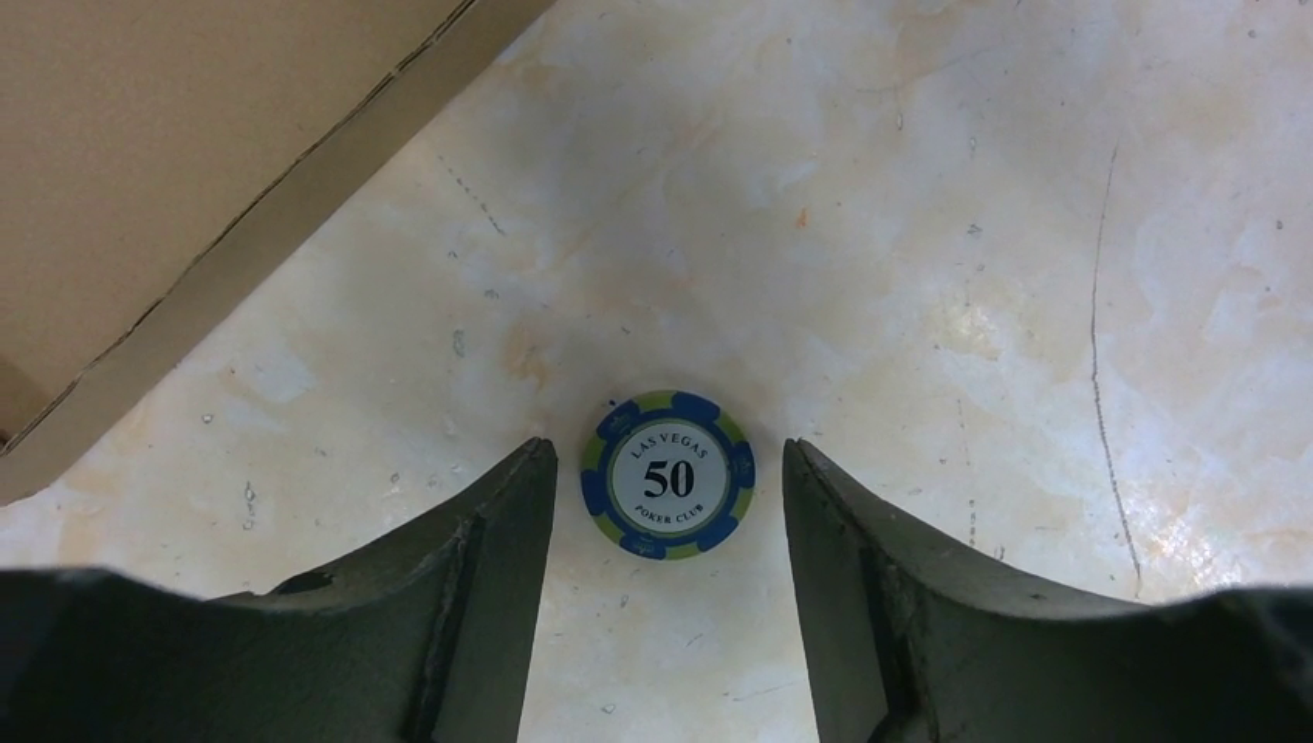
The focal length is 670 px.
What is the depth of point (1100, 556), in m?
0.163
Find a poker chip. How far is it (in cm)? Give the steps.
Location: (668, 479)
Edge pixels: (607, 535), (727, 415)
Apparent size = sqrt((727 - 607)^2 + (535 - 415)^2) = 170 px
Actual size ≈ 4.0 cm
Distance = focal length * actual size / apparent size = 670 * 4.0 / 170 = 15.8 cm
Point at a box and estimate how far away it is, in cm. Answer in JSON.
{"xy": [211, 116], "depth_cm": 13.9}
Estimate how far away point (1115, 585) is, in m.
0.165
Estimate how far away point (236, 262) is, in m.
0.143
